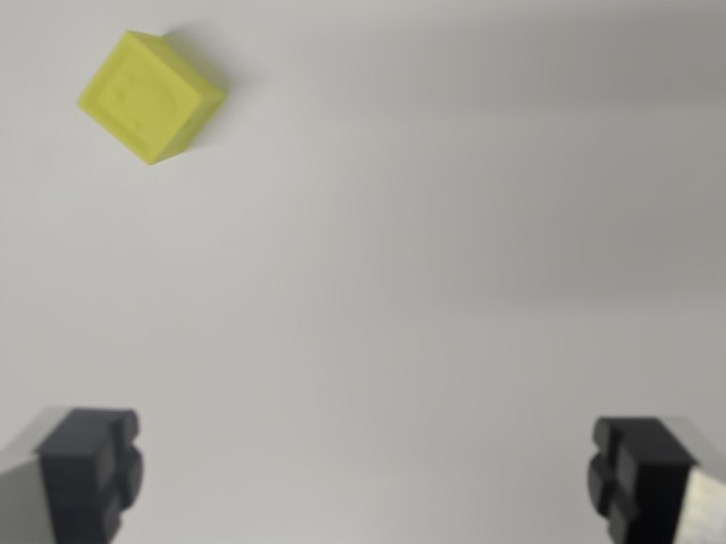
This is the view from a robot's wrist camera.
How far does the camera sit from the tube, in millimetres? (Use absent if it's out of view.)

absent

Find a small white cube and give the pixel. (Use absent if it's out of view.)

absent

Find the yellow cube and give the pixel. (Use absent if it's out of view.)

[151, 96]

Work out how far pixel [615, 226] is from pixel [179, 374]. I need it in millimetres.

Approx. 338 millimetres

